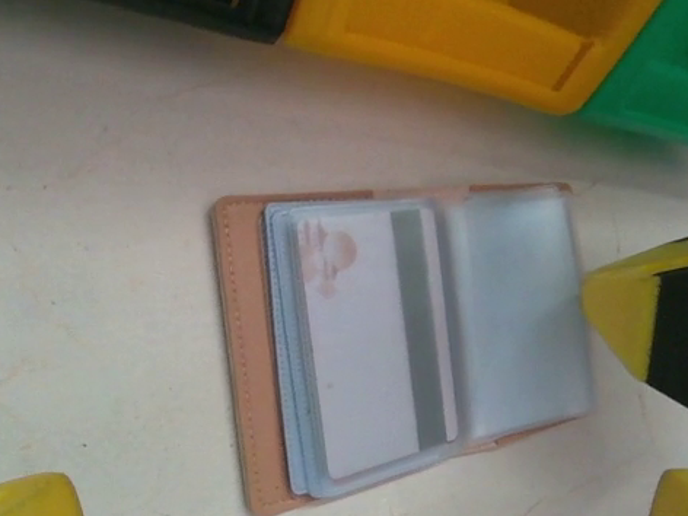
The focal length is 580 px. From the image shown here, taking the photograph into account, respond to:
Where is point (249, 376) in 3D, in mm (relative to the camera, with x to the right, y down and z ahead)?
(-30, 38, 182)

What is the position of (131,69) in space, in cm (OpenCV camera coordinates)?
(-6.4, -5.7, 17.7)

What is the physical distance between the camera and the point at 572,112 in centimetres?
22.1

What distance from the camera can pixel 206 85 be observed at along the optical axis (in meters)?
0.187

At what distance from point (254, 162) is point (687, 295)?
141 mm

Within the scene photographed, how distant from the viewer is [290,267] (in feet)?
0.602

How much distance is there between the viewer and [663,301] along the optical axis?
0.172 m

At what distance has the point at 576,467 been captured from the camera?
0.821 ft

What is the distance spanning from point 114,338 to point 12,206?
0.151ft

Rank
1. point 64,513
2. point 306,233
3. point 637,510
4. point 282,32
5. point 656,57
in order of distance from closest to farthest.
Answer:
point 64,513 < point 282,32 < point 306,233 < point 656,57 < point 637,510

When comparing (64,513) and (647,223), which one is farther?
(647,223)

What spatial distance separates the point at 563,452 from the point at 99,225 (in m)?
0.209

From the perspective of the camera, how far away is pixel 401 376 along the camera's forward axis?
0.650 ft

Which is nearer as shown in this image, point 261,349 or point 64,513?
point 64,513

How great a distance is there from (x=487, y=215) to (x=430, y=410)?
7.8 centimetres

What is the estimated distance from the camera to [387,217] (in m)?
0.199

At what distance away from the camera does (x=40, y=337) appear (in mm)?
160

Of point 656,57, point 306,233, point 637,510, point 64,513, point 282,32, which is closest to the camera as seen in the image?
point 64,513

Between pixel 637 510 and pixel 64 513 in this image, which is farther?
pixel 637 510

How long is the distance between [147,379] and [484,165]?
153mm

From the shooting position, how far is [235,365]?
0.180 meters

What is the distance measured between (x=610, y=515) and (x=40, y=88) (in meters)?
0.285

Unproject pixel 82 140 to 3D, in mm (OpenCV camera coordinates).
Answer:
(-76, -34, 169)
